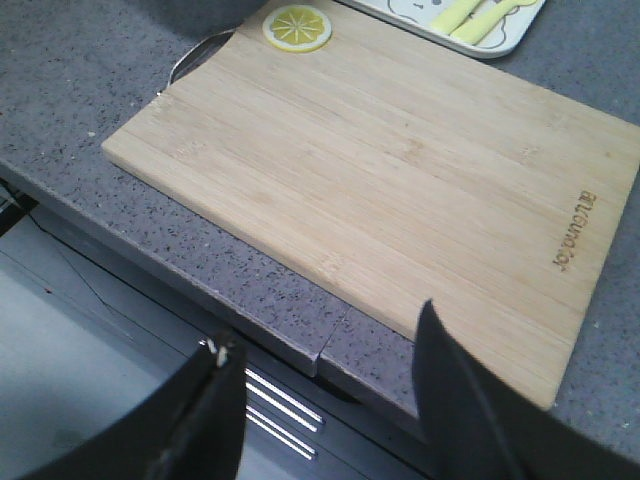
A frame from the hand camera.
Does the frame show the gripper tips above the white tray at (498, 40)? no
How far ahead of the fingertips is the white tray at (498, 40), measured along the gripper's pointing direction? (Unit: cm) 37.7 cm
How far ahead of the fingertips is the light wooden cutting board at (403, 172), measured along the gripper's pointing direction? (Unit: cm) 24.0 cm
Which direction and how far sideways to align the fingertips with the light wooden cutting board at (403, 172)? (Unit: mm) right 56 mm
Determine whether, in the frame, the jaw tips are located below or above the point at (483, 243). below
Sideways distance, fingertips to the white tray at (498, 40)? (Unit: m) right 0.156 m
